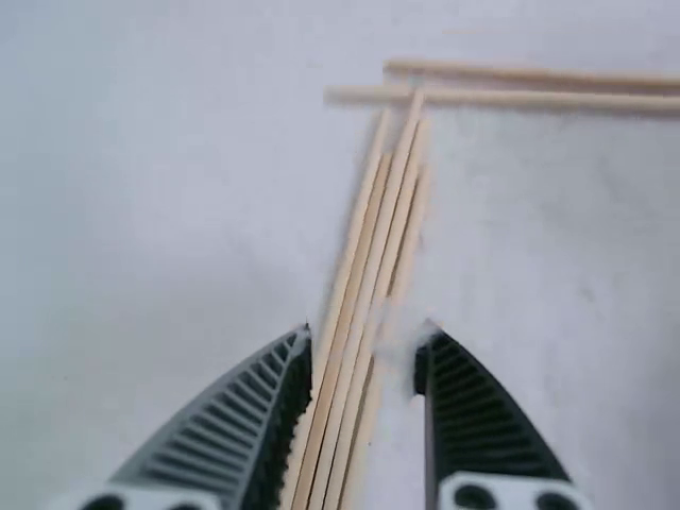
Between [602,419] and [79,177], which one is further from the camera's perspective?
[79,177]

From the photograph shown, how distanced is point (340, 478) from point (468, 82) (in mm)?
175

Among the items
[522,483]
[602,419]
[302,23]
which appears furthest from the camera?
[302,23]

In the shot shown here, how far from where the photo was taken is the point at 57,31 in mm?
239

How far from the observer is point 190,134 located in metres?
0.22

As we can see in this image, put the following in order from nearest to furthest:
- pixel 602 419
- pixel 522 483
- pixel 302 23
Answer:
pixel 522 483 → pixel 602 419 → pixel 302 23

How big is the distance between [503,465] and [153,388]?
0.579 ft

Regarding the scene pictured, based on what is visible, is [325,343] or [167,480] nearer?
[167,480]

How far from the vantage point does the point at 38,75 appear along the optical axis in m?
0.24

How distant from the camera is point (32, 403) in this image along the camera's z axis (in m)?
0.23

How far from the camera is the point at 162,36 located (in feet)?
0.75

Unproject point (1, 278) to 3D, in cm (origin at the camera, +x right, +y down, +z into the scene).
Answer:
(-16.4, 1.1, 23.3)

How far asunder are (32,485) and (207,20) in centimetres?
23.2

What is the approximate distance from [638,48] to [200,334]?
8.67 inches

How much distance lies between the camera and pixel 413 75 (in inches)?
8.19

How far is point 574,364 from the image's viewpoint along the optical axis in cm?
19.0

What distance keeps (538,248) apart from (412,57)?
9.7 cm

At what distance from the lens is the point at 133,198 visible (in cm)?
22.4

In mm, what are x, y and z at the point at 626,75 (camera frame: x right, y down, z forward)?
(115, -73, 194)

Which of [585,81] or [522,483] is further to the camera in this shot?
[585,81]

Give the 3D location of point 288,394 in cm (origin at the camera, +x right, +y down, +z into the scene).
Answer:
(-1.1, 3.0, 10.5)

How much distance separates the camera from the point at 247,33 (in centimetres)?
22.2

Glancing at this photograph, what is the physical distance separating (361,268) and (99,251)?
0.12m
